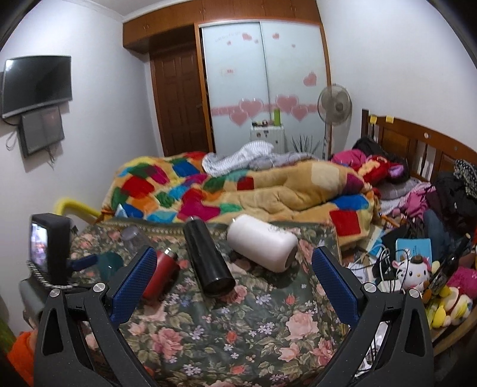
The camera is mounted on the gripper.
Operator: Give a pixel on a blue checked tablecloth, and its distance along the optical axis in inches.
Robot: not in view
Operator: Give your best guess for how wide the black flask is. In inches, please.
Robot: 2.4 in
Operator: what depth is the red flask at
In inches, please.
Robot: 12.2 in
